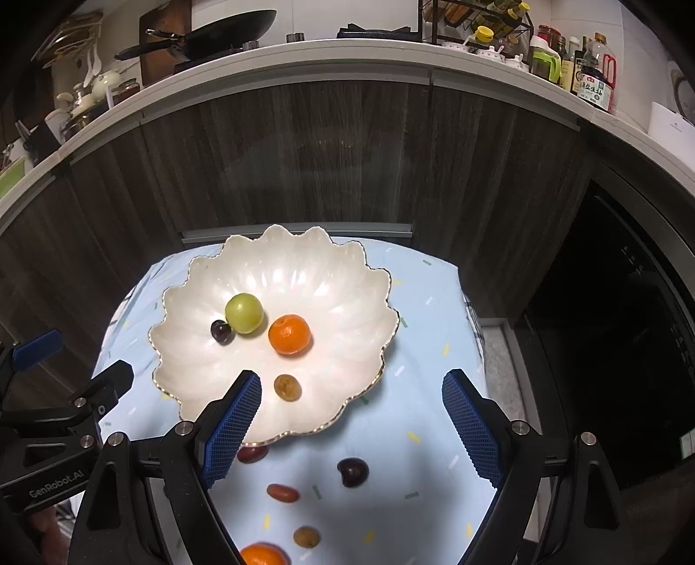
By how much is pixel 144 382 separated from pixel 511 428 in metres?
0.39

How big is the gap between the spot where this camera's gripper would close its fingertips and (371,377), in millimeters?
103

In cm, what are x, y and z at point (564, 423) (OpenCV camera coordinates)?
(54.5, 31.9, 46.9)

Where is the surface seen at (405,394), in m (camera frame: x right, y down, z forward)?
(0.058, 0.103, 0.274)

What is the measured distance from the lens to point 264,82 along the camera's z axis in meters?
0.34

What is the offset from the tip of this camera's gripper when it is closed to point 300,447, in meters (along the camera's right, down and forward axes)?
(-0.053, 0.113, 0.109)

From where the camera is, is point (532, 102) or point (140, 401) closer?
point (140, 401)

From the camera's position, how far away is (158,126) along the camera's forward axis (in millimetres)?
364

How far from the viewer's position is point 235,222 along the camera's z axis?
1.876 feet

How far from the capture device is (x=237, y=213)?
553 mm

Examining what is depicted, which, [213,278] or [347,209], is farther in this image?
[347,209]

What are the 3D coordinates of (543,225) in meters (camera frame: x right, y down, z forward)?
(0.485, -0.188, 0.534)

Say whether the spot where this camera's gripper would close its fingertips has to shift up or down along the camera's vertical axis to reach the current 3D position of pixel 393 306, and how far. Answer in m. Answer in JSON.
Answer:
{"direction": "up", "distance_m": 0.027}

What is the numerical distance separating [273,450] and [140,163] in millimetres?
654

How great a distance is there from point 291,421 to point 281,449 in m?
0.04

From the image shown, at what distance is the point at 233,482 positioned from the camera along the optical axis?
0.21 metres

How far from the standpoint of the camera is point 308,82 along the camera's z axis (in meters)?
0.34

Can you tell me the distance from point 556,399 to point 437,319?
1.737 feet

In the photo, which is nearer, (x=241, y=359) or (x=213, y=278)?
(x=241, y=359)

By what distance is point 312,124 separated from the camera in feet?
1.34

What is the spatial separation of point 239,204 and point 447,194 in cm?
45.2

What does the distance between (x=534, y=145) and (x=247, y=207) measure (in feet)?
2.09

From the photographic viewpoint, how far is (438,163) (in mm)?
458

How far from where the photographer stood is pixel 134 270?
2.229 feet

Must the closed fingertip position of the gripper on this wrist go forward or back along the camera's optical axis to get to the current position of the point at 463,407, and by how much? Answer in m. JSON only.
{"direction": "back", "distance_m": 0.039}

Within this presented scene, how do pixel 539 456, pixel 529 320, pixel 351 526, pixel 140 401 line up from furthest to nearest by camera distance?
pixel 529 320
pixel 140 401
pixel 351 526
pixel 539 456

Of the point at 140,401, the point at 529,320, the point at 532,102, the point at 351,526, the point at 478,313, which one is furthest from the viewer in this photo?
the point at 478,313
